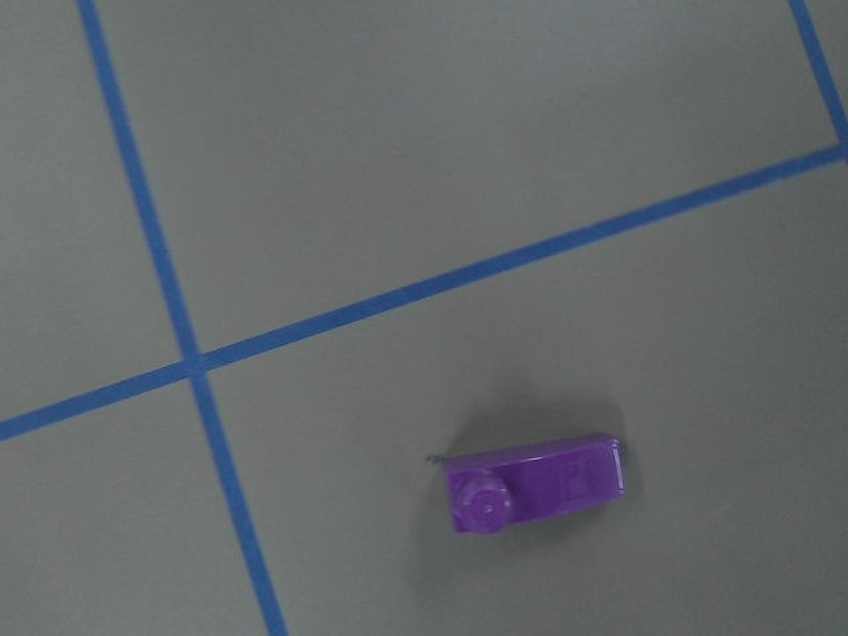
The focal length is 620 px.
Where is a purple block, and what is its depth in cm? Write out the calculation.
Position in the image: (534, 485)
Edges: (447, 498), (623, 472)
Span in pixels = √((623 − 447)² + (498 − 472)²) = 178 px
True span ≈ 9.4 cm
Depth = focal length × true span ÷ span in pixels = 620 × 9.4 ÷ 178 = 32.7 cm
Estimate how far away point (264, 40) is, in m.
0.350
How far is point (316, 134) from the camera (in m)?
0.348
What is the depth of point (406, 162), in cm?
34.9
